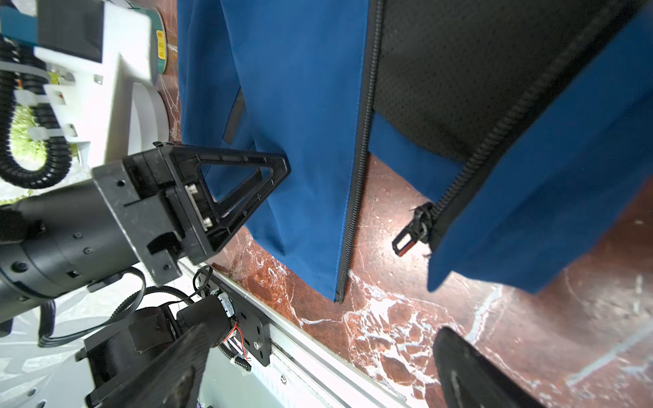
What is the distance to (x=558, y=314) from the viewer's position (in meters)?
0.104

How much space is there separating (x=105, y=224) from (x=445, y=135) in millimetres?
184

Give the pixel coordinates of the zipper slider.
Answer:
(417,226)

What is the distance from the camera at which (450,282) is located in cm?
13.3

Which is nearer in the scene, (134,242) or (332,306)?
(134,242)

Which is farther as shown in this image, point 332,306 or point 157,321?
point 157,321

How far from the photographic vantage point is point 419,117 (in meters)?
0.117

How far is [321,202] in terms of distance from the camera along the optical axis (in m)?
0.174

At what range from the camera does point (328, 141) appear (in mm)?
155

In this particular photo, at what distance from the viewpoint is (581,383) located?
0.339 ft

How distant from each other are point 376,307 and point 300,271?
77 millimetres

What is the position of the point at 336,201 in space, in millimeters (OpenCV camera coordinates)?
(13, -3, 167)

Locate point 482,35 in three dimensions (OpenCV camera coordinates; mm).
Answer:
(66, -64, 92)

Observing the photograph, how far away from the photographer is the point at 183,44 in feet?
0.686

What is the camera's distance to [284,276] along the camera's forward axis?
0.811 feet

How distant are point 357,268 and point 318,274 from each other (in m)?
0.039

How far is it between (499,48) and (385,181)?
0.252 ft
